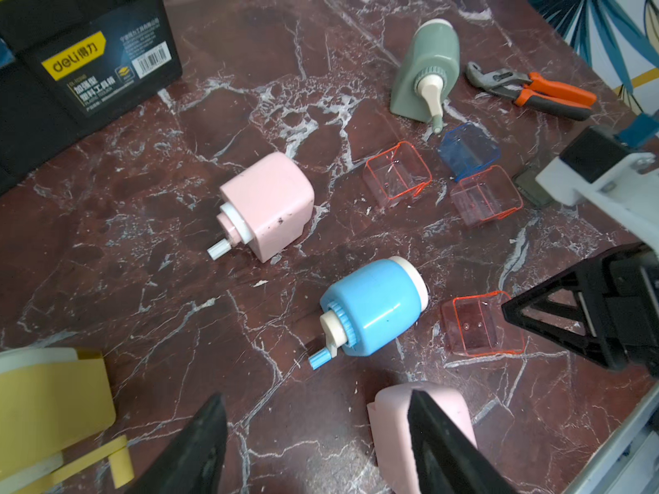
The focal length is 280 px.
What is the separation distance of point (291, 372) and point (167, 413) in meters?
0.11

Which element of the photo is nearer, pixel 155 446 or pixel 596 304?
pixel 596 304

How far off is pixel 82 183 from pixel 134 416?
0.22m

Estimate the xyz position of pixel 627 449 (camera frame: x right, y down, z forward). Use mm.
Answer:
(298, 190, 291)

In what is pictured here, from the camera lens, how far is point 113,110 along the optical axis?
0.934 ft

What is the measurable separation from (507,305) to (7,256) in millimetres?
455

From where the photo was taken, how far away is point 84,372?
199 millimetres

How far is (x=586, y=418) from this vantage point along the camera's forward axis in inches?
11.55

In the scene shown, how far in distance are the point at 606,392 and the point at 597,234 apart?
181 millimetres

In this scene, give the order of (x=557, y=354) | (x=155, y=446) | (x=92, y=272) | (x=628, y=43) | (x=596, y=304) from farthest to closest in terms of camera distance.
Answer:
(x=628, y=43)
(x=557, y=354)
(x=92, y=272)
(x=155, y=446)
(x=596, y=304)

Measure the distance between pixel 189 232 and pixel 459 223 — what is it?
0.31 meters

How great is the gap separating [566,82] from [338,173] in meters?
0.43

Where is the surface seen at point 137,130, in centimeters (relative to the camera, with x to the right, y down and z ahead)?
(-21.6, -12.3, 30.0)

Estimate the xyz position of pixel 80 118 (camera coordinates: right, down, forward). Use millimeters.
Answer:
(-249, -120, 264)

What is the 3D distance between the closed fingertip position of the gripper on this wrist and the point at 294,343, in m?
0.17

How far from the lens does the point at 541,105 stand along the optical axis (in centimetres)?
41.5

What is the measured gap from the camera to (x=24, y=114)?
225 mm

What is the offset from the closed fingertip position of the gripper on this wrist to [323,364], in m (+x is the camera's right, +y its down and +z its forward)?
(-0.003, 0.054, 0.166)

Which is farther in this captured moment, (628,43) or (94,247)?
(628,43)

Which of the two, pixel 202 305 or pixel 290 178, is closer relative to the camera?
pixel 290 178

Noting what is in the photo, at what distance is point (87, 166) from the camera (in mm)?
278

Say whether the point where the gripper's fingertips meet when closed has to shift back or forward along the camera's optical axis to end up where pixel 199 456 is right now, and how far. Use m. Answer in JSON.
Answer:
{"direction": "back", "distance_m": 0.025}

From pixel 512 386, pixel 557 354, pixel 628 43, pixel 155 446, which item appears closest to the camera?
pixel 155 446

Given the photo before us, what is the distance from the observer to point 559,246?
14.03 inches

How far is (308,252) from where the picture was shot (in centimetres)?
29.3

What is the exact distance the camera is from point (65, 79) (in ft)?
0.76

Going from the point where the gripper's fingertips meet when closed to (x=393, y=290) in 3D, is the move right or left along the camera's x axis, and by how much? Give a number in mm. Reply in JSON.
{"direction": "right", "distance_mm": 51}
